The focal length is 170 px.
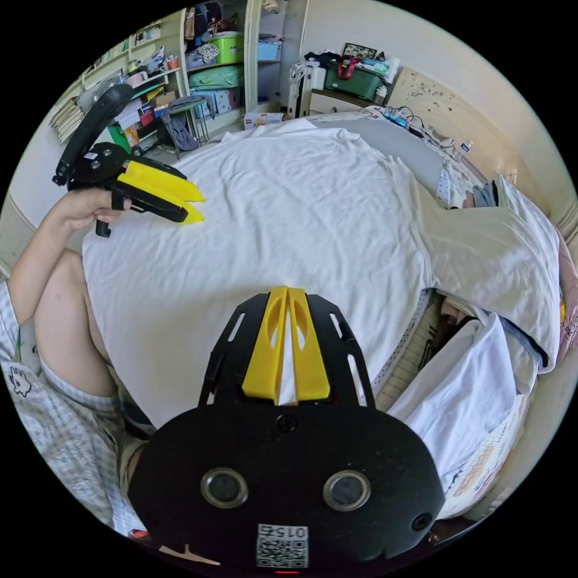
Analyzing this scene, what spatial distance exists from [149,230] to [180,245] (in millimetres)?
103

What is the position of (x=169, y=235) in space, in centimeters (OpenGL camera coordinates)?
(-22.5, 11.3, -25.8)

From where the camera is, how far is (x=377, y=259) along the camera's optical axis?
0.875ft

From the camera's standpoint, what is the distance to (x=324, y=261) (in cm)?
26.0

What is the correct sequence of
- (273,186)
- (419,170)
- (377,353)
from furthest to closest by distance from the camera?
(419,170) → (273,186) → (377,353)

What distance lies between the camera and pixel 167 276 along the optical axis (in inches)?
9.08

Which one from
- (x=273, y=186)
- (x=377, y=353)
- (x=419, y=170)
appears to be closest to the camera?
(x=377, y=353)

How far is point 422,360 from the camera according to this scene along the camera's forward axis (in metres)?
0.238

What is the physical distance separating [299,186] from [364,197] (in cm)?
14.6

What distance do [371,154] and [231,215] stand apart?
0.522 m

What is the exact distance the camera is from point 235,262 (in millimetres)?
248

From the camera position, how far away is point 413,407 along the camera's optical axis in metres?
0.181

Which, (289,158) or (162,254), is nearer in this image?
(162,254)

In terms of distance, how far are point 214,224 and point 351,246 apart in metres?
0.241

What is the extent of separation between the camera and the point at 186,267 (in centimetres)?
23.9

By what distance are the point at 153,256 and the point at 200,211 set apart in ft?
0.400

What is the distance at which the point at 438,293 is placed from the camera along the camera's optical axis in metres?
0.284

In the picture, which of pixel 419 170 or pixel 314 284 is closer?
pixel 314 284

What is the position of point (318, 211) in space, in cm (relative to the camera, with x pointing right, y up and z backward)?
(5.0, 16.0, -29.6)

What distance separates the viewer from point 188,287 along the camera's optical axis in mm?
229

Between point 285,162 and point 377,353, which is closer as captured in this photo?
point 377,353

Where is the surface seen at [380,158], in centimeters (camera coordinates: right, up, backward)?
(30.0, 46.5, -42.1)

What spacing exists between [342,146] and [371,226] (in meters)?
0.387
